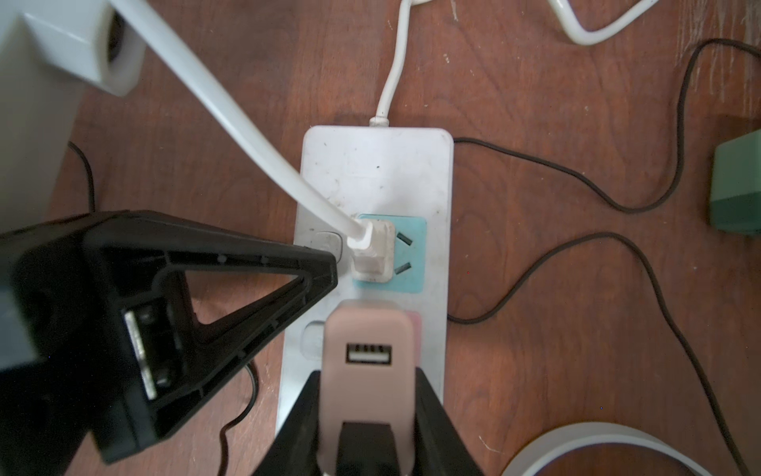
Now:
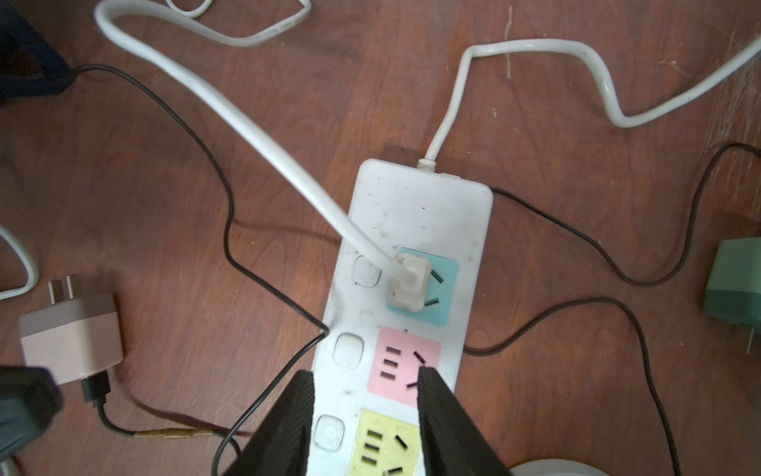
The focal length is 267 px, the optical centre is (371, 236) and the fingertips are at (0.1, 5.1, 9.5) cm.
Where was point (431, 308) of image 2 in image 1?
[403, 276]
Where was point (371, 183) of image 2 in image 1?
[317, 151]
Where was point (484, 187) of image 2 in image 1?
[441, 130]
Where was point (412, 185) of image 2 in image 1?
[362, 145]
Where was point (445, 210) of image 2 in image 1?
[402, 163]
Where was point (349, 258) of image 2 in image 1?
[305, 238]
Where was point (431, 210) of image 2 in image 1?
[386, 167]
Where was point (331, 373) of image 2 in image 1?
[301, 369]
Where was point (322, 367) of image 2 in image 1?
[291, 363]
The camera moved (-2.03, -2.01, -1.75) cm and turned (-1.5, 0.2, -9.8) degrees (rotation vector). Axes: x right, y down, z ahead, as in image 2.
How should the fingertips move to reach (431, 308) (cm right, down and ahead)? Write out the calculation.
In image 1: (403, 276)
Lens distortion: small
Without the rotation = (403, 276) rotated by (1.5, -0.2, 9.8) degrees = (395, 274)
Shift in x = 395 - 431 = -36 px
Pixels from centre = 395 - 371 = 24 px
Depth = (focal length * move right - pixels from centre * move ahead) / shift = (267 * (-2.03) - 24 * (-1.75)) / (-36) = (-542.01 - (-42)) / (-36) = -500.01 / (-36) = 13.9 cm
Right of the camera: about 3.1 cm
Down from the camera: about 3.5 cm
Offset = (right, down, depth) - fingertips = (3.1, 3.5, 13.9) - (0.1, 5.1, 9.5) = (3.0, -1.6, 4.4) cm
Between the fingers? no
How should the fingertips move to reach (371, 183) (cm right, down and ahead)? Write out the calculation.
In image 1: (317, 151)
Lens distortion: small
Without the rotation = (317, 151) rotated by (1.5, -0.2, 9.8) degrees = (332, 135)
Shift in y = 135 - 183 = -48 px
Pixels from centre = 135 - 236 = -101 px
Depth = (focal length * move down - pixels from centre * move ahead) / shift = (267 * (-2.01) - (-101) * (-1.75)) / (-48) = (-536.67 - 176.75) / (-48) = -713.42 / (-48) = 14.9 cm
Right of the camera: about 0.0 cm
Down from the camera: about -2.7 cm
Offset = (right, down, depth) - fingertips = (0.0, -2.7, 14.9) - (0.1, 5.1, 9.5) = (-0.1, -7.8, 5.4) cm
Between the fingers? no
